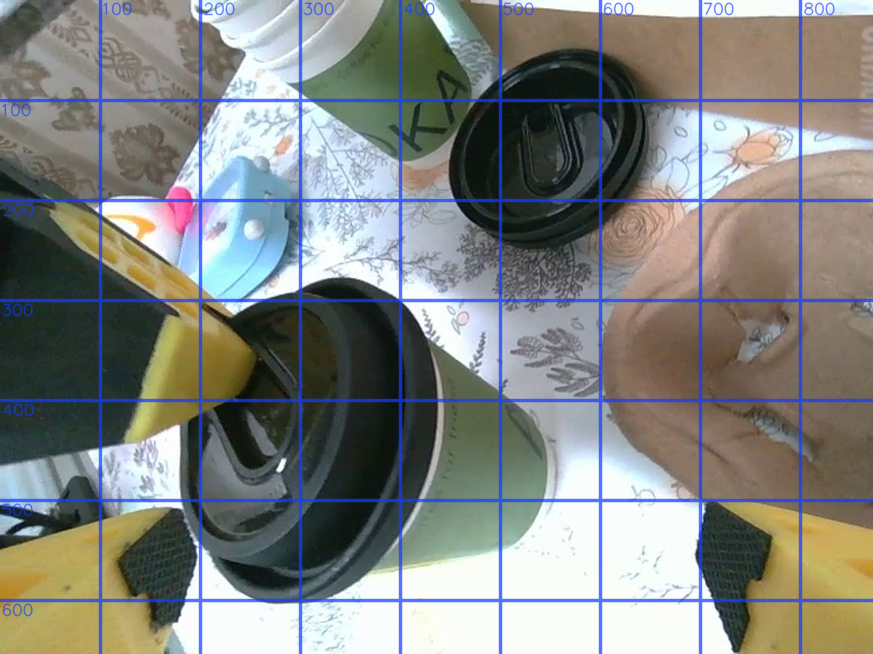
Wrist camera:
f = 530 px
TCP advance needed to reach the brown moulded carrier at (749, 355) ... 4 inches
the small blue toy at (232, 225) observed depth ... 14 inches
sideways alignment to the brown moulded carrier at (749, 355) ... Right: 4 inches
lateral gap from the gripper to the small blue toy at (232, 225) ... Left: 5 inches
